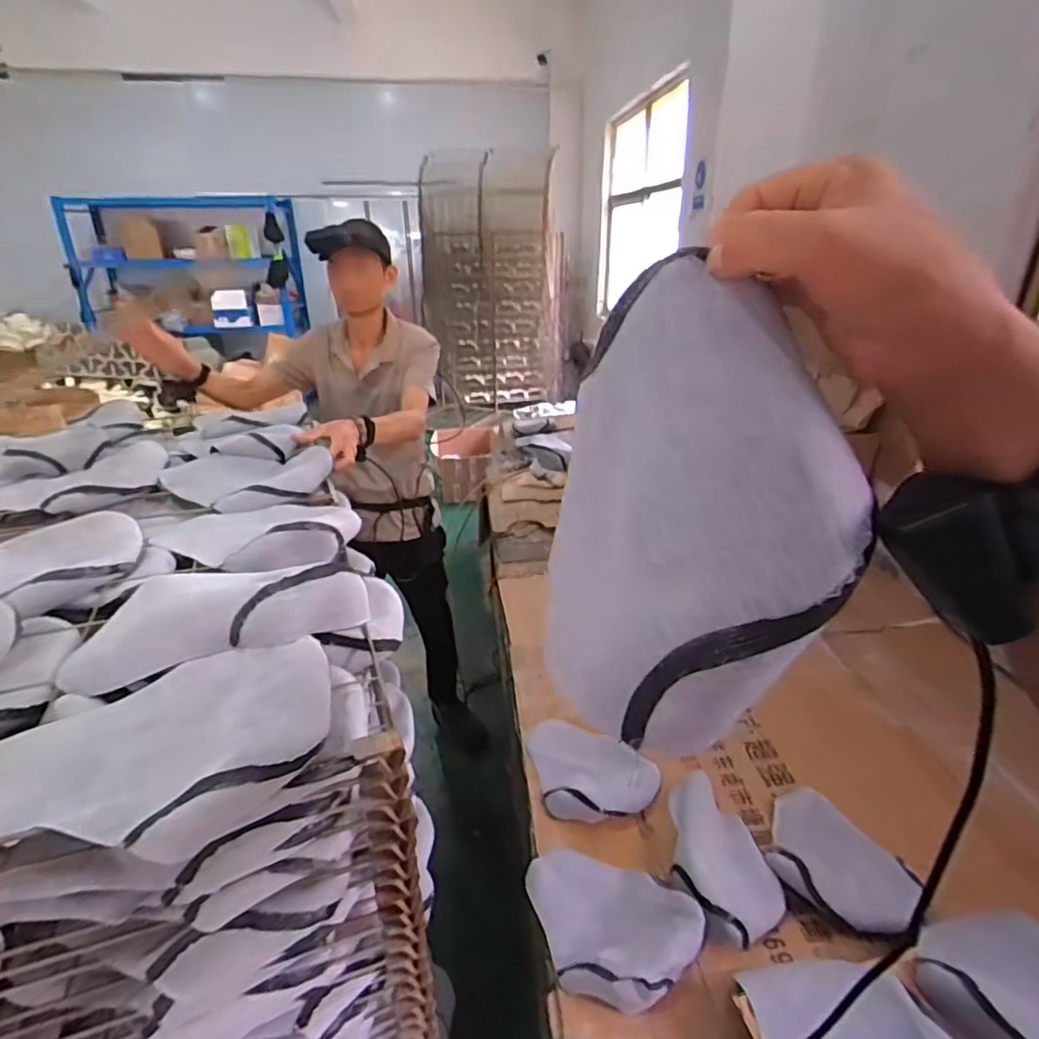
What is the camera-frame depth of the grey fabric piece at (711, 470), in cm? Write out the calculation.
Edge pixels: (756, 283), (675, 757)
True size parallel to the image plane: about 21.4 cm
Size in the image = sqrt((756 - 675)^2 + (757 - 283)^2) = 481 px
Focal length: about 620 px
Depth = focal length * true size / size in the image = 620 * 21.4 / 481 = 27.6 cm
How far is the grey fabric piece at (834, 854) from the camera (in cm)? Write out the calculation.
Edge pixels: (773, 810), (908, 925)
True size parallel to the image plane: about 27.0 cm
Size in the image = sqrt((908 - 773)^2 + (925 - 810)^2) = 177 px
Depth = focal length * true size / size in the image = 620 * 27.0 / 177 = 94.6 cm
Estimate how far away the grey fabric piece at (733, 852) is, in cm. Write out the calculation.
Edge pixels: (679, 784), (761, 940)
True size parallel to the image plane: about 27.9 cm
Size in the image = sqrt((761 - 679)^2 + (940 - 784)^2) = 176 px
Depth = focal length * true size / size in the image = 620 * 27.9 / 176 = 98.3 cm
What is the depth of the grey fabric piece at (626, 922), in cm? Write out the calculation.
Edge pixels: (526, 884), (703, 947)
True size parallel to the image plane: about 27.6 cm
Size in the image = sqrt((703 - 526)^2 + (947 - 884)^2) = 188 px
Depth = focal length * true size / size in the image = 620 * 27.6 / 188 = 91.0 cm
